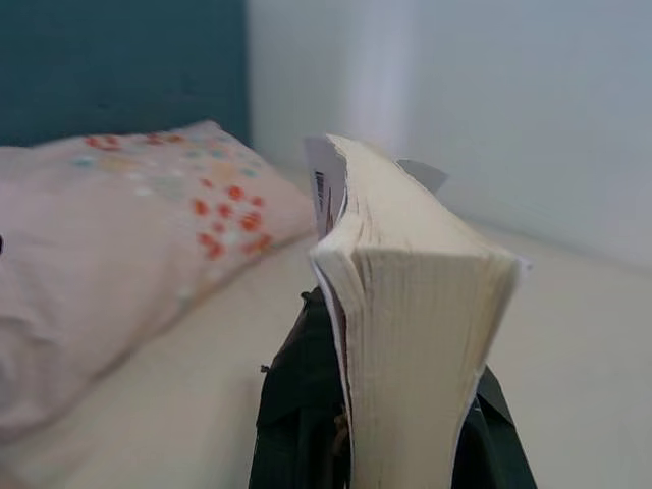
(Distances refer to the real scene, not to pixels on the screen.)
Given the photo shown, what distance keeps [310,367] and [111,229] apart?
0.580 metres

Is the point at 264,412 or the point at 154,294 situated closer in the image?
the point at 264,412

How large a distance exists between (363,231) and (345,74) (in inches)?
38.49

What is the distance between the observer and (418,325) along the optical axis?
0.062 m

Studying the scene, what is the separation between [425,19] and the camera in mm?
845

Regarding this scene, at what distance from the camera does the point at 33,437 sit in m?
0.477

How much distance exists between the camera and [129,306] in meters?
0.552

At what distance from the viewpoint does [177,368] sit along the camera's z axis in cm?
55.6

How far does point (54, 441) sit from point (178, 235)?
11.62 inches

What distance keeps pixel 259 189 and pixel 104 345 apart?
376 mm

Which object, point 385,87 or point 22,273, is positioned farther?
point 385,87

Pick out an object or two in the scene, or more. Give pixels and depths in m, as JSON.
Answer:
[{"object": "cream page block", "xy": [408, 307], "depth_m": 0.061}]

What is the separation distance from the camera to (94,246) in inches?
21.39

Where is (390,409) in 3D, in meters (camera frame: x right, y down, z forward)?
(0.010, 0.025, 0.063)

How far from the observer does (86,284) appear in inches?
20.34

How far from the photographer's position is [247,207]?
0.740 m

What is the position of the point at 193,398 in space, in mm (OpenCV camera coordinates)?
(-166, 196, 517)

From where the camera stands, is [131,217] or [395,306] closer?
[395,306]
